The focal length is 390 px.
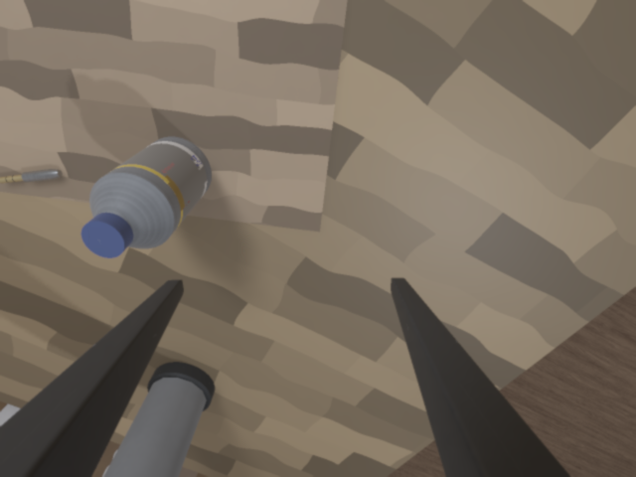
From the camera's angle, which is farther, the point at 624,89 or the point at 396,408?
the point at 396,408

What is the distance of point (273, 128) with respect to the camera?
35.5cm

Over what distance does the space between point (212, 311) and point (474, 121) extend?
0.359 meters

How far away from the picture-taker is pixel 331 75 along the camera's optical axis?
328 mm

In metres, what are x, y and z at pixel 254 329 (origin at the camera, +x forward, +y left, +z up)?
(0.489, 0.080, -0.115)

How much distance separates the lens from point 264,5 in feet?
1.004

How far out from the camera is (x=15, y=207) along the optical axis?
1.386 ft

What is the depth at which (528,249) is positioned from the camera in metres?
0.401

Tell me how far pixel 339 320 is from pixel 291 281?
79mm

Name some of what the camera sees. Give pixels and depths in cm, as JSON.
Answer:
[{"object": "bottle", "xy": [146, 197], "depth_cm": 28.5}, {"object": "plug", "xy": [33, 176], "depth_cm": 38.8}]

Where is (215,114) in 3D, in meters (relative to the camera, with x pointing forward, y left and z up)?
(0.353, 0.094, 0.113)

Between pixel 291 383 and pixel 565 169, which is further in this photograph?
pixel 291 383

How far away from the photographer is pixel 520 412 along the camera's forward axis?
1.646 m

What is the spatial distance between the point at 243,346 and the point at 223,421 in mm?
173

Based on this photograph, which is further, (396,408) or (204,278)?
(396,408)

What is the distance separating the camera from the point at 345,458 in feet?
2.033

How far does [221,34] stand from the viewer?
319 millimetres

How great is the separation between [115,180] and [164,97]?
0.107 meters
